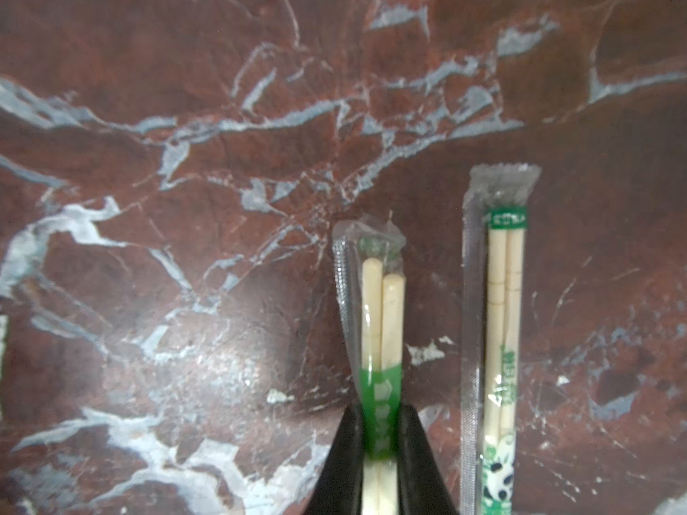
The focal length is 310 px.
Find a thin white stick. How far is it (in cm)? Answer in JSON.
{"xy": [496, 234], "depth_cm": 9.5}
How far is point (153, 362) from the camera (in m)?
0.095
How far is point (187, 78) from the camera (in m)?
0.082
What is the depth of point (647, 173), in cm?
10.1
